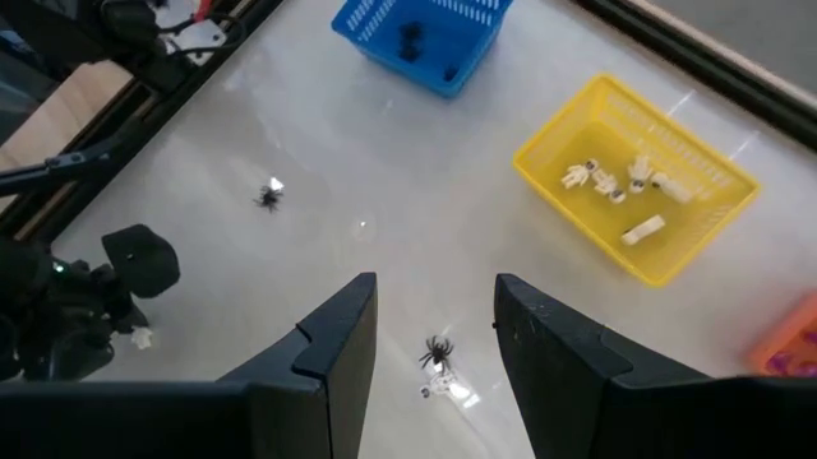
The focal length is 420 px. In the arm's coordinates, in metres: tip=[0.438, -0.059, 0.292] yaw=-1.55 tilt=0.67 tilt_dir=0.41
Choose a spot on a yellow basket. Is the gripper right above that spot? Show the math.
Yellow basket: at (608, 128)
Going straight down, the gripper lands at: (509, 323)
Gap right in the image ≈ 0.101 m
Gap up in the image ≈ 0.178 m
Image right, in the arm's axes = (cos(yaw), sin(yaw)) = (cos(-1.55), sin(-1.55)) = (0.021, -1.000)
Image up, in the arm's axes = (-sin(yaw), cos(yaw)) = (1.000, 0.021)
Move = gap right · image right + gap up · image up = 0.101 · (0.021, -1.000) + 0.178 · (1.000, 0.021) = (0.180, -0.097) m
Goal = tip + move = (0.438, -0.059) + (0.180, -0.097) = (0.618, -0.156) m
Length of the move = √(0.180² + (-0.097)²) = 0.204 m
Lined up (within 0.02 m)? 0.204 ≥ 0.02, so no
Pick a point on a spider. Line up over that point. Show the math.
Spider: at (441, 348)
Going straight down, the gripper lands at: (509, 323)
Gap right in the image ≈ -0.062 m
Gap up in the image ≈ -0.022 m
Image right, in the arm's axes = (cos(yaw), sin(yaw)) = (cos(-1.55), sin(-1.55)) = (0.021, -1.000)
Image up, in the arm's axes = (-sin(yaw), cos(yaw)) = (1.000, 0.021)
Move = gap right · image right + gap up · image up = -0.062 · (0.021, -1.000) + (-0.022) · (1.000, 0.021) = (-0.023, 0.062) m
Goal = tip + move = (0.438, -0.059) + (-0.023, 0.062) = (0.415, 0.003) m
Length of the move = √((-0.023)² + 0.062²) = 0.066 m
Lined up already (within 0.02 m)? 0.066 ≥ 0.02, so no
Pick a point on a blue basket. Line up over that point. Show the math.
Blue basket: at (427, 37)
Going straight down, the gripper lands at: (509, 323)
Gap right in the image ≈ -0.070 m
Gap up in the image ≈ 0.309 m
Image right, in the arm's axes = (cos(yaw), sin(yaw)) = (cos(-1.55), sin(-1.55)) = (0.021, -1.000)
Image up, in the arm's axes = (-sin(yaw), cos(yaw)) = (1.000, 0.021)
Move = gap right · image right + gap up · image up = -0.070 · (0.021, -1.000) + 0.309 · (1.000, 0.021) = (0.308, 0.076) m
Goal = tip + move = (0.438, -0.059) + (0.308, 0.076) = (0.746, 0.017) m
Length of the move = √(0.308² + 0.076²) = 0.317 m
Lined up already (within 0.02 m)? 0.317 ≥ 0.02, so no
